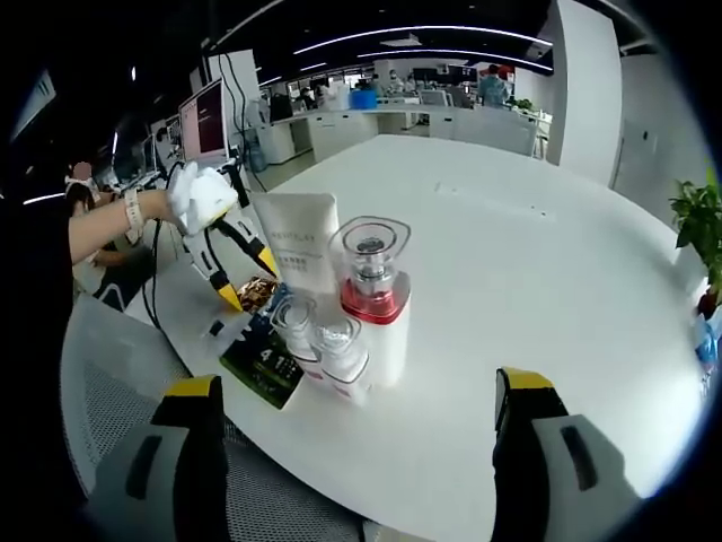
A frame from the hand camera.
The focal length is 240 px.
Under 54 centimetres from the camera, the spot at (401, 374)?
yes

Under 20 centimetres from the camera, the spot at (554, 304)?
no

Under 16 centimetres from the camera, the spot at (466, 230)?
no

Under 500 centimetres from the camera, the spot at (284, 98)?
yes

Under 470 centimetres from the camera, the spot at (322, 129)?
yes

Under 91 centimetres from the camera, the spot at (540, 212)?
yes

